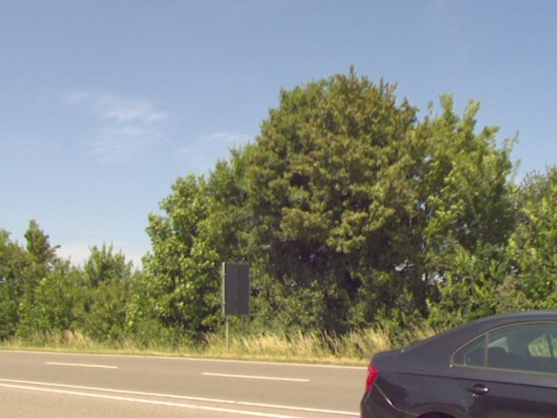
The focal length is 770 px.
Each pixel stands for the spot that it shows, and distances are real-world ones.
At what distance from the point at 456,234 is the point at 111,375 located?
37.9 ft

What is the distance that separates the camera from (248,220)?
88.9 feet

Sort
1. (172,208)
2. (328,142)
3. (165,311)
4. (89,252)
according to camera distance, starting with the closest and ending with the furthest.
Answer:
(328,142)
(165,311)
(172,208)
(89,252)

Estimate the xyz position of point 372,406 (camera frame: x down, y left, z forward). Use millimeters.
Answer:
(1643, -810, 6511)

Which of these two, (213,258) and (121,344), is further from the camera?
(121,344)

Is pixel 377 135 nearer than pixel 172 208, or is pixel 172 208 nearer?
pixel 377 135

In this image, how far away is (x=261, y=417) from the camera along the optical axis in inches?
404

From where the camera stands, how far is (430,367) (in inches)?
243

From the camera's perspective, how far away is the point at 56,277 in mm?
40864

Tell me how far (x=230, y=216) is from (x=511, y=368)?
23.7 m

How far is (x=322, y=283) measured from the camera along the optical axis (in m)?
25.5

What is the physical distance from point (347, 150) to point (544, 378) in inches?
722

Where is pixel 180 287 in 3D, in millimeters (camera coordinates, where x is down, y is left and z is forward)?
(2879, 3696, 28928)

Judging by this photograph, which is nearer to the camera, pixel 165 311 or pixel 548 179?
pixel 548 179

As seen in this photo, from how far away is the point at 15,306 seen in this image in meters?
37.1

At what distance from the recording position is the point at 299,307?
25692 mm

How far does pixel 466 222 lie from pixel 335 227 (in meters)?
4.06

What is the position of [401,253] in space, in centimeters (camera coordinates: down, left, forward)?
(134, -376, 2373)

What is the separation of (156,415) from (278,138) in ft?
52.3

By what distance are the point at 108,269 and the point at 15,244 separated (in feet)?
23.3

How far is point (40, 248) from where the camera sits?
40792 millimetres

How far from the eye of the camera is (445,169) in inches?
936

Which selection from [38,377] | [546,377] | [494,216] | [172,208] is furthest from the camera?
[172,208]
